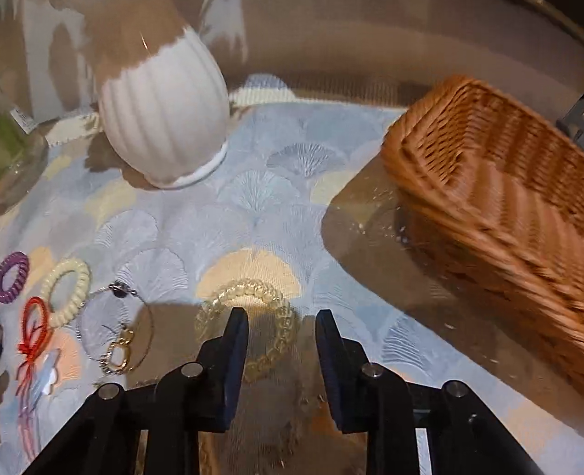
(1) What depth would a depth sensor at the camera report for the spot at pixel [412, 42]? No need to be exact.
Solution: Approximately 9 in.
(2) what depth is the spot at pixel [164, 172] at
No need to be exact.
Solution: Approximately 7 in.
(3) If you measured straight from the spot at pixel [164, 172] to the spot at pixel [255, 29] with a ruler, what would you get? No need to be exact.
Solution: Approximately 7 in.
